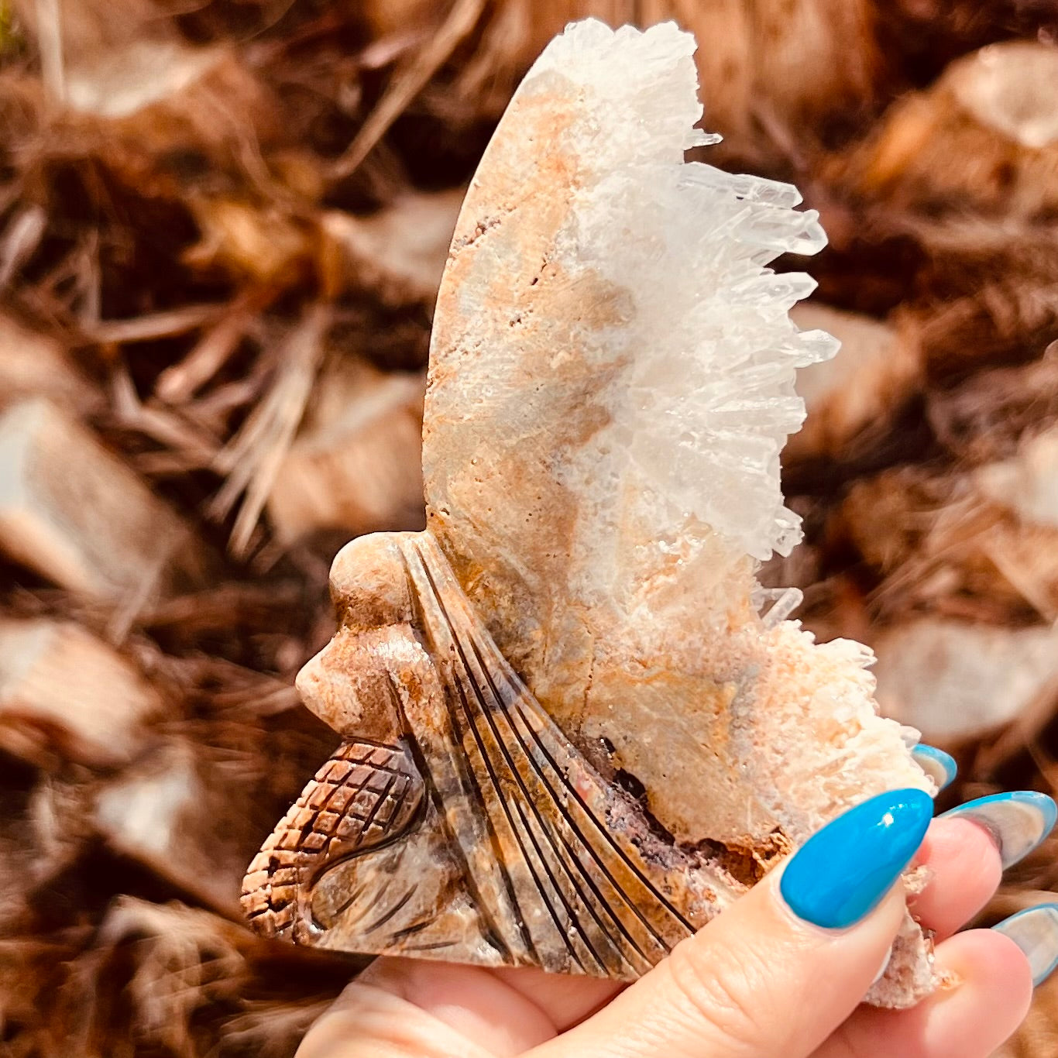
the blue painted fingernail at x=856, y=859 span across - 1.1 centimeters.
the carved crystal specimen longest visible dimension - 13.1 centimeters.
